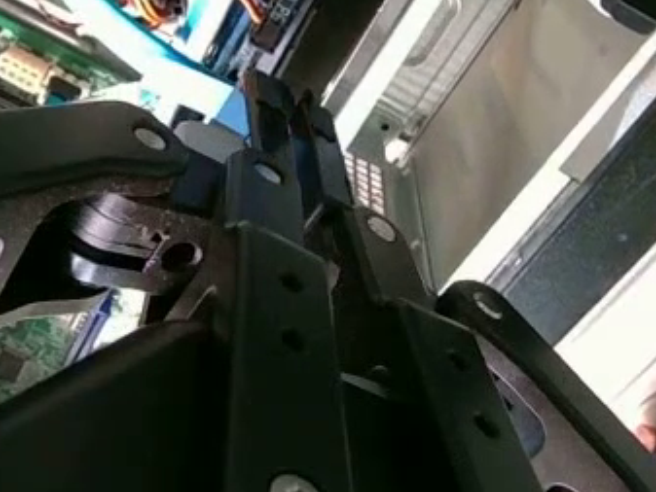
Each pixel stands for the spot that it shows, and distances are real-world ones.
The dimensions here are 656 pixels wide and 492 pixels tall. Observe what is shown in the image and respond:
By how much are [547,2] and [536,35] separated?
11 mm

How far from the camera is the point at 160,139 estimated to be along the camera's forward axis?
0.11 m

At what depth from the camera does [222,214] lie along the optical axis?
10.8 cm

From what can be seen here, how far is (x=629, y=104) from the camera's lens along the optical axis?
15.6 cm

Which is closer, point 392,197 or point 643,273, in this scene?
point 392,197

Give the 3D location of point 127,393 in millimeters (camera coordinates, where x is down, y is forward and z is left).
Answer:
(15, 77, 20)

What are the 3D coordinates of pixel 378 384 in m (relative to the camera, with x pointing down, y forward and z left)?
(0.017, 0.099, -0.006)

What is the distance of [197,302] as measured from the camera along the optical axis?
0.324 ft

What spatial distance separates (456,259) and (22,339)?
252mm

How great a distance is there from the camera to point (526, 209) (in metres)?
0.17

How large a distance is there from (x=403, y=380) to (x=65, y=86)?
257 mm

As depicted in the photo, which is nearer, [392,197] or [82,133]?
[82,133]

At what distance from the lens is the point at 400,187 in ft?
1.06

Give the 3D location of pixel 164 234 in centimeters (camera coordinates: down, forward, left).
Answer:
(-0.2, 10.9, 2.3)

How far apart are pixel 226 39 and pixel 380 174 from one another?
170 millimetres

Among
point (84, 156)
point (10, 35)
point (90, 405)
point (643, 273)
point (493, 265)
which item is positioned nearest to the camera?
point (90, 405)

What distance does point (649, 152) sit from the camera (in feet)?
0.51

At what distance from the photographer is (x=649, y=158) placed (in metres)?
0.16

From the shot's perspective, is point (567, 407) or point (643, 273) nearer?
point (567, 407)

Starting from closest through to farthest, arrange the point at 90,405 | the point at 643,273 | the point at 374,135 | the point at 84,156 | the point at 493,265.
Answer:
the point at 90,405 → the point at 84,156 → the point at 493,265 → the point at 374,135 → the point at 643,273

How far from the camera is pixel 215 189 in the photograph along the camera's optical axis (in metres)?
0.12

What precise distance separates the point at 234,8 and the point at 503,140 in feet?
0.39

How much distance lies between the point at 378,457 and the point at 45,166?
0.170 ft
